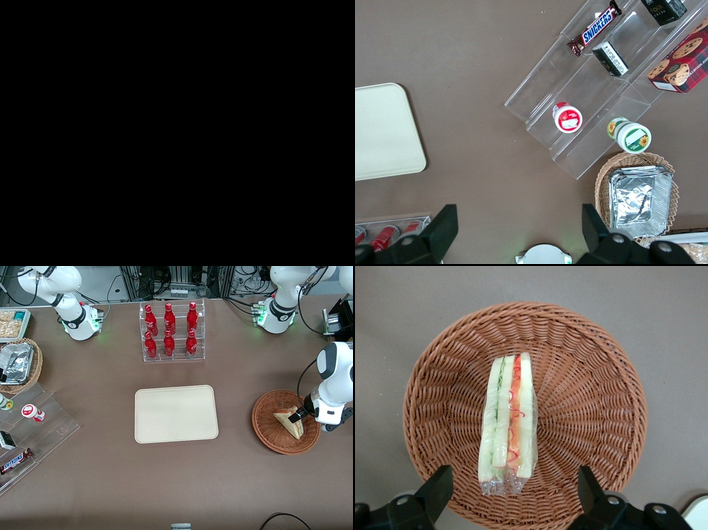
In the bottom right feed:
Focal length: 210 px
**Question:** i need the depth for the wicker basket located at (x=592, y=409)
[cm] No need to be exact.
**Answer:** 29 centimetres

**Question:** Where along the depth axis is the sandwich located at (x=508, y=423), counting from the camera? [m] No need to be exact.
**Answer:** 0.21 metres

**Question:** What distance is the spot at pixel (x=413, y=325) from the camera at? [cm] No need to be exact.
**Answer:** 29 centimetres

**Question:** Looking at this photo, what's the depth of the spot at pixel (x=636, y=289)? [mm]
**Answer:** 278 millimetres

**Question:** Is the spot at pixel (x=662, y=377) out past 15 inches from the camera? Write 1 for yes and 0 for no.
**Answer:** 0

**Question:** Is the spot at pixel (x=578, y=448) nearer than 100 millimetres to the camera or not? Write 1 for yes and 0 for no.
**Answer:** 0

